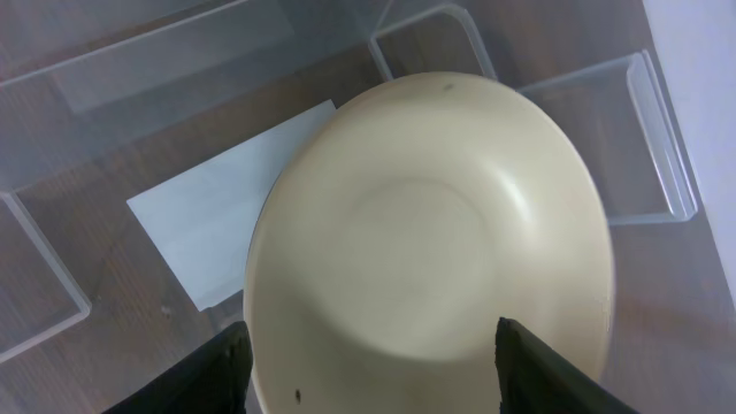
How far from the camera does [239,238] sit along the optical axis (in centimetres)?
20.9

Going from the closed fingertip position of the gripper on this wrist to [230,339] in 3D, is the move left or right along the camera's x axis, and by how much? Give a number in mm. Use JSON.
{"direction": "left", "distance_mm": 30}

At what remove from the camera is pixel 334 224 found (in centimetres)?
19.3

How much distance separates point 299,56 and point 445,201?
0.121 metres

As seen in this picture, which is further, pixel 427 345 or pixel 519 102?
pixel 427 345

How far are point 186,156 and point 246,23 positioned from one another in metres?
0.083

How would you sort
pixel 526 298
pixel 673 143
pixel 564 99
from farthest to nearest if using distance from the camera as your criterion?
pixel 673 143 > pixel 564 99 > pixel 526 298

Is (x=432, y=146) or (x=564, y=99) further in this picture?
(x=564, y=99)

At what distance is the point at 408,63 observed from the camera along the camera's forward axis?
243 mm

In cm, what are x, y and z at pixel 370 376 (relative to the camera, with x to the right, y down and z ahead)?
(0.3, 9.2, 20.1)

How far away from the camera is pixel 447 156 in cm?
20.6

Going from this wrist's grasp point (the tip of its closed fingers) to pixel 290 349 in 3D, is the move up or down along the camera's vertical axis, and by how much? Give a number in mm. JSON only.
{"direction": "down", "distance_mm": 31}

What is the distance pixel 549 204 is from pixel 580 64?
0.482 feet

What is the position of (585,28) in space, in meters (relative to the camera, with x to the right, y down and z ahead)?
(0.175, -0.141, 0.292)

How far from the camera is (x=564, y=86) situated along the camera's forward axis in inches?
11.22

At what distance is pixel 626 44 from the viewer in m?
0.307

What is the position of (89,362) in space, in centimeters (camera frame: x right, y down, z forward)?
(-13.9, 7.9, 18.7)

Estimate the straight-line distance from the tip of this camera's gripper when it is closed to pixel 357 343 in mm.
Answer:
119

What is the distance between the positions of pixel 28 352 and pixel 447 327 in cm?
21.5

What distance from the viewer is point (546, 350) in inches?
3.01

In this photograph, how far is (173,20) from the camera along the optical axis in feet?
0.650

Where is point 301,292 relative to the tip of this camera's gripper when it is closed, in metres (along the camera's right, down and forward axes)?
(-0.031, 0.008, 0.090)

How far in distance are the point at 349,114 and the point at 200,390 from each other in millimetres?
120

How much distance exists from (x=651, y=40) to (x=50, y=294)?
0.463 metres

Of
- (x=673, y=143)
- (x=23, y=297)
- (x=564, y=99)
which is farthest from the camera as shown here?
(x=673, y=143)

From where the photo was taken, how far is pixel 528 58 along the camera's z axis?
27.4cm
